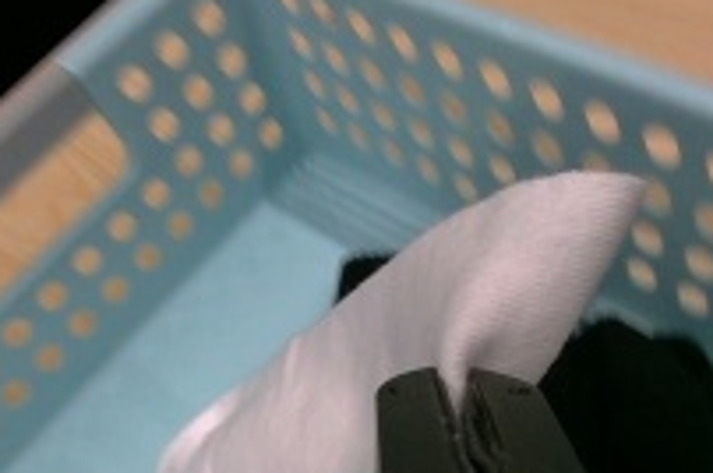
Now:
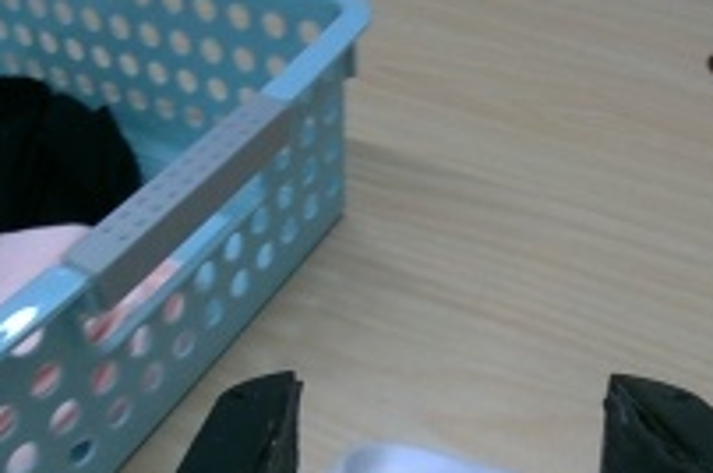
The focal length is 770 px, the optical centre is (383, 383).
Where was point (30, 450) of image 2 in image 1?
out of view
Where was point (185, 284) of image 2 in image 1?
out of view
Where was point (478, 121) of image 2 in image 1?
out of view
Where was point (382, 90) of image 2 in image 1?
out of view
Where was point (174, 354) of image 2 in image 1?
out of view
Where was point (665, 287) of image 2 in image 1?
out of view
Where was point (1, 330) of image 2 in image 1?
out of view
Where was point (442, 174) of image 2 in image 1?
out of view
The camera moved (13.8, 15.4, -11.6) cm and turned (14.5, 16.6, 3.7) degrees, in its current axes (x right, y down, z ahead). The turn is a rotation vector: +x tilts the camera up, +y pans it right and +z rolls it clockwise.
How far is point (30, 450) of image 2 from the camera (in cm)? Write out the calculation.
Same point in image 1: out of view, so can't triangulate
Estimated depth ≈ 19.0 cm
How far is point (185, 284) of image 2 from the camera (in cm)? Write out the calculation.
Same point in image 1: out of view, so can't triangulate
Estimated depth ≈ 22.1 cm
